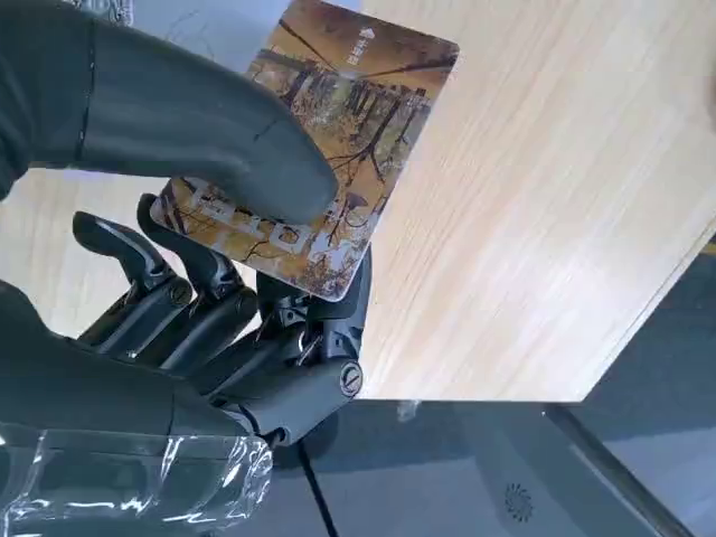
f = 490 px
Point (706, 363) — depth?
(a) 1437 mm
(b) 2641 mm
b
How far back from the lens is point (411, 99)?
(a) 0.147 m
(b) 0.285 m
a
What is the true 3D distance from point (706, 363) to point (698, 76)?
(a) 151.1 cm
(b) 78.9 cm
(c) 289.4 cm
c
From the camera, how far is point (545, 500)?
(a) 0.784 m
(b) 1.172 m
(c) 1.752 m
b
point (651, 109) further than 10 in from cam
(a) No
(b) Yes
b
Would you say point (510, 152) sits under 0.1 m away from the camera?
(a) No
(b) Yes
a
